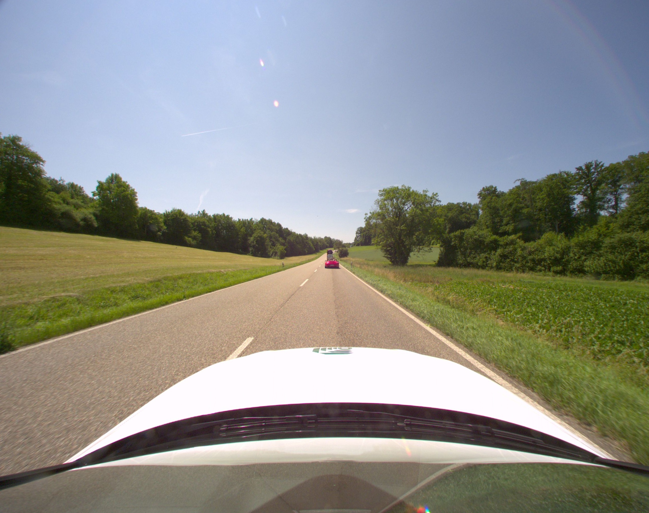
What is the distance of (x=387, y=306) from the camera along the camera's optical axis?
7395 millimetres

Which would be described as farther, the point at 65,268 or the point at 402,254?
the point at 402,254

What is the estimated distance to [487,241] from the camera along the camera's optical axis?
1897 inches

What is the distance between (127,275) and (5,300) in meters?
4.92

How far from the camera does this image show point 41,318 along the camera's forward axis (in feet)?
19.9

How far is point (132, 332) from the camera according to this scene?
4946 mm

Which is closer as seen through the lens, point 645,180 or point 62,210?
point 62,210

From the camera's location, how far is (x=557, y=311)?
1237cm

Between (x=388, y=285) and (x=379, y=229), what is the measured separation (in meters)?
45.3

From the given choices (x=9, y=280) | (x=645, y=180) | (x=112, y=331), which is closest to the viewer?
(x=112, y=331)

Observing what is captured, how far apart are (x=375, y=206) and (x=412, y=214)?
13.1m

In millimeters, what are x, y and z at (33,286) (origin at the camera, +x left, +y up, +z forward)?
(9359, -980, 7683)

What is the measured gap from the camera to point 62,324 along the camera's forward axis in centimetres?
507

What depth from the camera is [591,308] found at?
12.6 meters

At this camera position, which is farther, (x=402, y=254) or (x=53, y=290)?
(x=402, y=254)

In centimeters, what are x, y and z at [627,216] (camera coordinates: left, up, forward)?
(-9272, 1188, 7540)

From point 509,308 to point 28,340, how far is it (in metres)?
16.8

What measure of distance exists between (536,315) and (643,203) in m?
105

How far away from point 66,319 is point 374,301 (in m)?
8.23

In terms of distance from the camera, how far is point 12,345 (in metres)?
4.06

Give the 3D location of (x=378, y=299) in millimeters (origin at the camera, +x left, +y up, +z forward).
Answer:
(-1779, -1571, 8636)

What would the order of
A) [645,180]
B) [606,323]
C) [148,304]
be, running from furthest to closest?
[645,180], [606,323], [148,304]

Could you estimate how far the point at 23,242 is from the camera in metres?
21.4
